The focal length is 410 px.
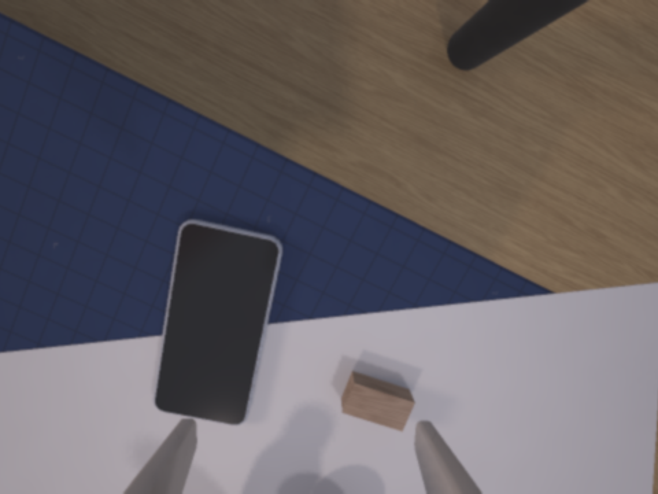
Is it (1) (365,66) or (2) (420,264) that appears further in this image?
(1) (365,66)

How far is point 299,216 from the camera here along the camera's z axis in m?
0.285

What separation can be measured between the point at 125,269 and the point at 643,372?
1.288 feet

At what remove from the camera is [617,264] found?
102.5cm

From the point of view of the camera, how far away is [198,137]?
27.2 cm

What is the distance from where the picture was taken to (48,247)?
0.284 metres

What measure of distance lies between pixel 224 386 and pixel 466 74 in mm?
881

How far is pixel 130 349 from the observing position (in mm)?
300

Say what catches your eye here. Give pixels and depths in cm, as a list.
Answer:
- phone (215, 321): 28.9 cm
- block (377, 401): 29.5 cm

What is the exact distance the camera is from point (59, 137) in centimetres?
27.0

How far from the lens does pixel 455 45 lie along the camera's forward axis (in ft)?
2.814

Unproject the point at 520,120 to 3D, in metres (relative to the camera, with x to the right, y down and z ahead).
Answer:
(0.437, -0.290, 0.948)

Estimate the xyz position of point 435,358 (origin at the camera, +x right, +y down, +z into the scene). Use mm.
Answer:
(80, 84, 309)

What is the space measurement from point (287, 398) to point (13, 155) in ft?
0.839

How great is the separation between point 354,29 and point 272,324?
2.646 feet

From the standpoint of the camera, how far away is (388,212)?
0.287 meters
